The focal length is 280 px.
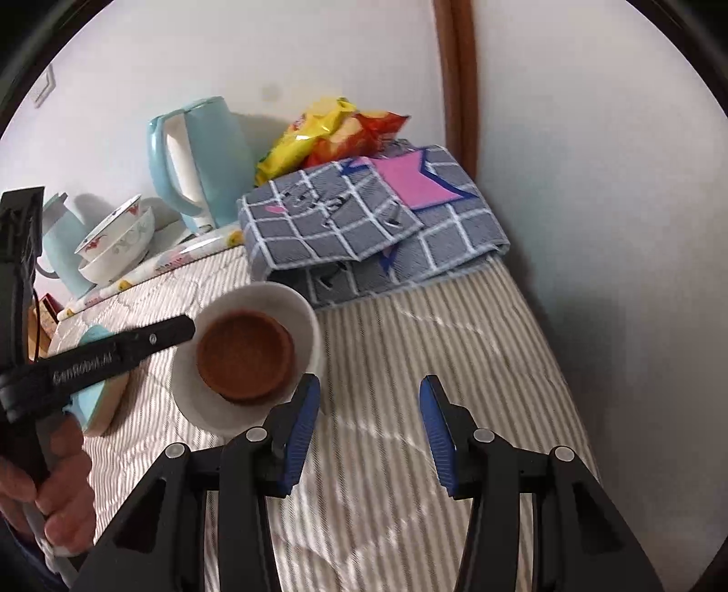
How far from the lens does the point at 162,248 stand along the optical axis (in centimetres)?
39.9

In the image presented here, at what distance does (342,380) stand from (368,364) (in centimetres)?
2.5

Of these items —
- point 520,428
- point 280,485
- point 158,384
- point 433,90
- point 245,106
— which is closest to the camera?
point 280,485

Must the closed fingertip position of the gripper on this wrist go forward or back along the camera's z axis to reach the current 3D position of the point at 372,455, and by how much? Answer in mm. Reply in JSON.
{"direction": "forward", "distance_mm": 48}

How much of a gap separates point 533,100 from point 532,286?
28.8 centimetres

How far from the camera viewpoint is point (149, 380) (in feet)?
0.763

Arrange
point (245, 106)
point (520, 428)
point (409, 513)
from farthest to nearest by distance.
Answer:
point (245, 106) → point (520, 428) → point (409, 513)

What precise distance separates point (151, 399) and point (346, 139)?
0.362m

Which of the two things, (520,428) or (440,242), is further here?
(440,242)

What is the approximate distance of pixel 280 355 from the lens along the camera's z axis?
0.185 meters

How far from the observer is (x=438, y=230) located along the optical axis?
260mm

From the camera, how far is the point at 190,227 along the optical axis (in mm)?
365

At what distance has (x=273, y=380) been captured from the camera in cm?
17.2

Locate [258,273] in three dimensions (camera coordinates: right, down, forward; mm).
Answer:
(-95, -31, 224)

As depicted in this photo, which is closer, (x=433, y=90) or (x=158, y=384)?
(x=158, y=384)

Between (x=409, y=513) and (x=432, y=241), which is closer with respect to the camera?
(x=409, y=513)

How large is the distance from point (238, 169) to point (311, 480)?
39.1 cm

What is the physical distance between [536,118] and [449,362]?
1.087 feet

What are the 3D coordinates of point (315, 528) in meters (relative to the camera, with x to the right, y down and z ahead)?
(-0.037, 0.149, 0.146)

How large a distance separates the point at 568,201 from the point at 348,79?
395 mm

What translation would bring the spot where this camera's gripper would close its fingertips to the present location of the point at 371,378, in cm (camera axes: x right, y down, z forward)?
(0.0, 1.7, 8.5)

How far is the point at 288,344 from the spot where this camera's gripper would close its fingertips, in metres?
0.083

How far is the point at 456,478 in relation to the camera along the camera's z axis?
0.209ft

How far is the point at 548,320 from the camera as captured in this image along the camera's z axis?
14.51 inches

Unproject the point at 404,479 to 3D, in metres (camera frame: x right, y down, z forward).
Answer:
(0.024, 0.114, 0.164)

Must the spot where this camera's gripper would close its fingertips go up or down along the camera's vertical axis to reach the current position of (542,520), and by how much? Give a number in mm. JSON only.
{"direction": "down", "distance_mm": 21}

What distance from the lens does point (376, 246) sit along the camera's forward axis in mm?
257
